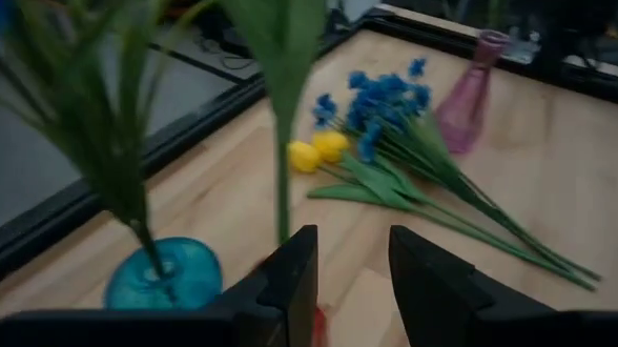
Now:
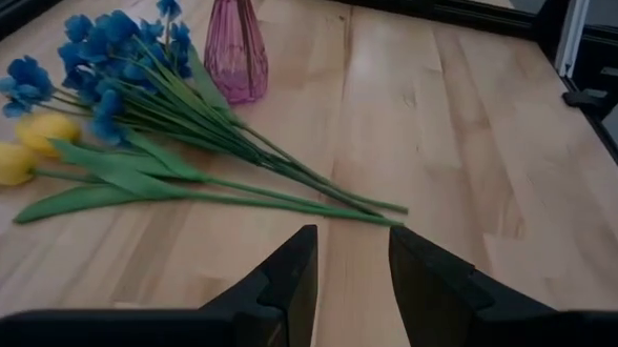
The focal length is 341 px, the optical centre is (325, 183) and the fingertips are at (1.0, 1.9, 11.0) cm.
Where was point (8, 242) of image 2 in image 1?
[302, 207]
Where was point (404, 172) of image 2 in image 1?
[599, 245]
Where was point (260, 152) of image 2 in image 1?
[473, 194]
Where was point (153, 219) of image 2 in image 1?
[388, 220]
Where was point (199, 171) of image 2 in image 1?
[425, 196]
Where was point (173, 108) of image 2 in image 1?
[416, 146]
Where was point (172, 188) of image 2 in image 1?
[406, 203]
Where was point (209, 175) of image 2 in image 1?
[431, 200]
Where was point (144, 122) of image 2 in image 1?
[390, 151]
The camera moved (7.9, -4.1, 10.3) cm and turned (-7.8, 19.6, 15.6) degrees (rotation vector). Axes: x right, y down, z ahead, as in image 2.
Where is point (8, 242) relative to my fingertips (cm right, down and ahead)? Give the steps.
Match in image 1: (302, 207)
Lens distortion: small
Without the rotation = (302, 207) rotated by (7.8, -19.6, -15.6) degrees = (180, 183)
Parallax in x = 180 − 8 = 172 px
Pixels from centre = 180 − 325 = -145 px
Depth = (focal length × move right − pixels from centre × move ahead) / parallax = (341 × 7.9 − (-145) × 10.3) / 172 = (2693.9 − (-1493.5)) / 172 = 4187.4 / 172 = 24.3 cm
Right of the camera ≈ -22.9 cm
Down from the camera ≈ 4.2 cm
From the fingertips = (right, down, depth) − fingertips = (-22.9, 4.2, 24.3) − (1.0, 1.9, 11.0) = (-23.9, 2.3, 13.3) cm
Between the fingers? no
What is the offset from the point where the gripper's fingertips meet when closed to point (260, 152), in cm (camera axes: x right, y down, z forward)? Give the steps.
Match in image 1: (473, 194)
Lens distortion: small
Without the rotation = (473, 194) rotated by (7.8, -19.6, -15.6) degrees = (342, 126)
Parallax in x = 342 − 260 = 82 px
Pixels from centre = 342 − 325 = 17 px
Depth = (focal length × move right − pixels from centre × move ahead) / parallax = (341 × 7.9 − 17 × 10.3) / 82 = (2693.9 − 175.1) / 82 = 2518.8 / 82 = 30.7 cm
Right of the camera = (x − centre x) × depth / focal length = (260 − 325) × 30.7 / 341 = -5.9 cm
Down from the camera = (y − centre y) × depth / focal length = (152 − 183) × 30.7 / 341 = -2.8 cm
From the fingertips = (right, down, depth) − fingertips = (-5.9, -2.8, 30.7) − (1.0, 1.9, 11.0) = (-6.9, -4.7, 19.7) cm
Between the fingers? no
